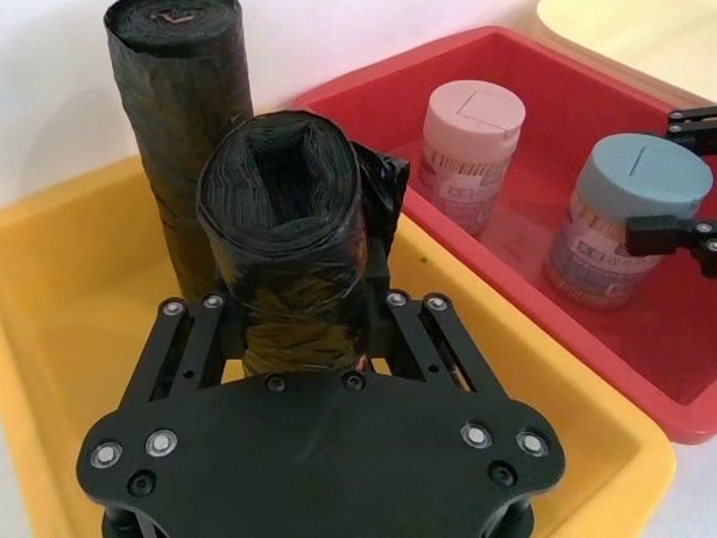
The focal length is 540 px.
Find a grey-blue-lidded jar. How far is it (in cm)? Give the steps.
Position in the image: (635, 176)
Opposite edges: (571, 297), (668, 141)
Apparent size = √((668 − 571)² + (297 − 141)²) = 184 px
Real size ≈ 9.0 cm
Distance = focal length × real size / apparent size = 540 × 9.0 / 184 = 26.4 cm
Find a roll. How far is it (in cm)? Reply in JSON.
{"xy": [175, 37], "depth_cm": 17.3}
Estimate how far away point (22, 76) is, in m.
0.214
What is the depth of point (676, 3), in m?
0.518
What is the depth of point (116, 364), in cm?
26.8
